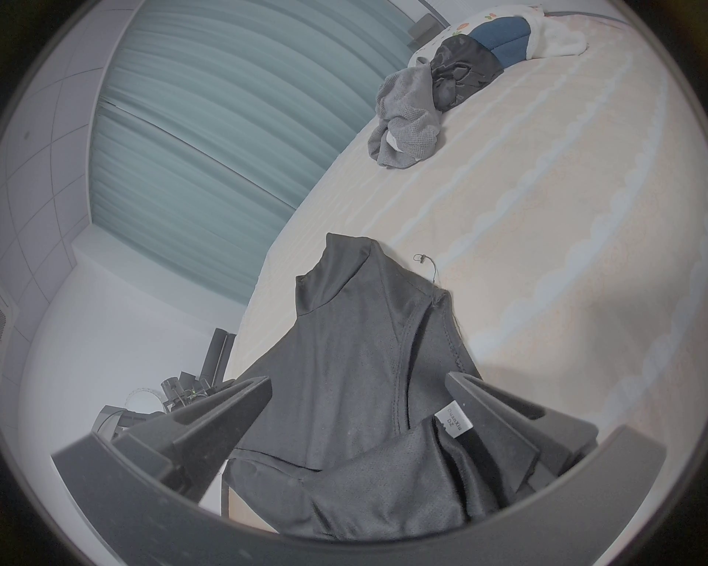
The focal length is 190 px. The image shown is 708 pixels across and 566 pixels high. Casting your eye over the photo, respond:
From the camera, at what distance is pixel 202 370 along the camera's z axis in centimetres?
160.8

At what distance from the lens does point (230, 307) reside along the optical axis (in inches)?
86.22

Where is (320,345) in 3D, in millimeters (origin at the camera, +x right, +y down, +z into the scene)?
(-43, 81, 242)

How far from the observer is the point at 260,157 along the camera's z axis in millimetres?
1158

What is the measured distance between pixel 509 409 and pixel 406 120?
1.159 feet

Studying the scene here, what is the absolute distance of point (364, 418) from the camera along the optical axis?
0.469 feet

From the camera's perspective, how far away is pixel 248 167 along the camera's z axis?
119.2cm

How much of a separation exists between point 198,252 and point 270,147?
53.15 inches

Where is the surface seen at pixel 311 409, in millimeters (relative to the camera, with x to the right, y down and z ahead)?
(-49, 148, 196)

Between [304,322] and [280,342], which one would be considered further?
[280,342]

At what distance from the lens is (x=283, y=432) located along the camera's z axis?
21.3 cm

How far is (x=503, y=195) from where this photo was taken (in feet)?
0.44

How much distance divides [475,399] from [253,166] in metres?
1.66

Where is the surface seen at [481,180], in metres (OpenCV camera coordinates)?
(0.130, -0.104, 0.159)

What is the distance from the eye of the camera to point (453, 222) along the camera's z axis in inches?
6.73

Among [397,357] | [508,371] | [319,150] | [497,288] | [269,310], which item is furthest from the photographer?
[319,150]

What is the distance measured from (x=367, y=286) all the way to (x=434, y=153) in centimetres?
23.1

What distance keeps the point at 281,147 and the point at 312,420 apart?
1535 millimetres

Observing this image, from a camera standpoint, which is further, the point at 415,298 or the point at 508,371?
the point at 415,298

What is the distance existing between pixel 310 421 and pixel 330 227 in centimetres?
39.1

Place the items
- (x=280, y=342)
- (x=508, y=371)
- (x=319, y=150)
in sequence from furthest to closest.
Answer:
(x=319, y=150)
(x=280, y=342)
(x=508, y=371)

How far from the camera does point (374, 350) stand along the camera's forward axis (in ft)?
0.56

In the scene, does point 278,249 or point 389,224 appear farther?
point 278,249
